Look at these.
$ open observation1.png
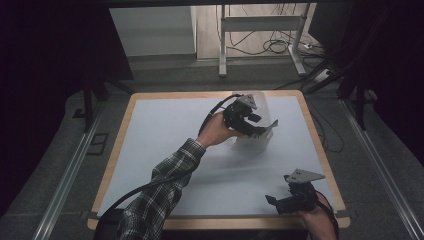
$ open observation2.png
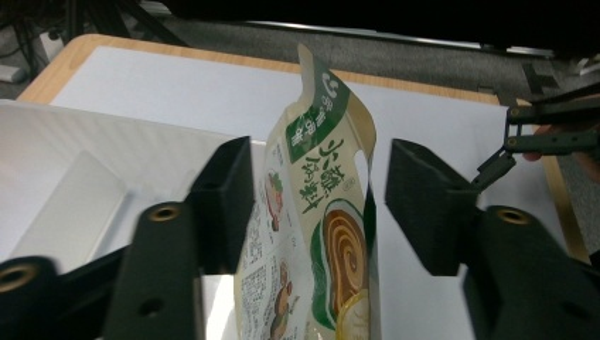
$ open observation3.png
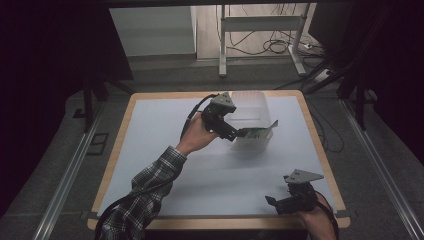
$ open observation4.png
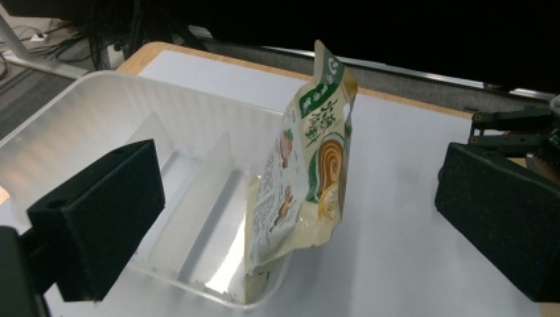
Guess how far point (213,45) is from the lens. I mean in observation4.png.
169.8 centimetres
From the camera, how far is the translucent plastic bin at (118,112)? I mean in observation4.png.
30.3 centimetres
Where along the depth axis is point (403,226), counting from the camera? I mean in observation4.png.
28.6 centimetres
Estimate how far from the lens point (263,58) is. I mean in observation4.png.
164.3 centimetres
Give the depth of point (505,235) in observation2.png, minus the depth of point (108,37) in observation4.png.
-163.5 centimetres
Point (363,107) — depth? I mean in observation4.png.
39.2 centimetres
